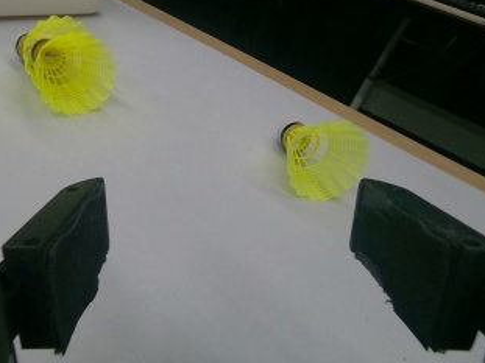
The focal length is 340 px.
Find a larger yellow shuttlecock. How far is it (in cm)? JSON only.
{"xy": [64, 63], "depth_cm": 29.0}
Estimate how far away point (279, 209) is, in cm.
24.5
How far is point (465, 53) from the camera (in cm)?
130.2
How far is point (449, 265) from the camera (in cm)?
6.5
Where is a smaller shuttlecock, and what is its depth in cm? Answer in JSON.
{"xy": [325, 159], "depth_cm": 28.2}
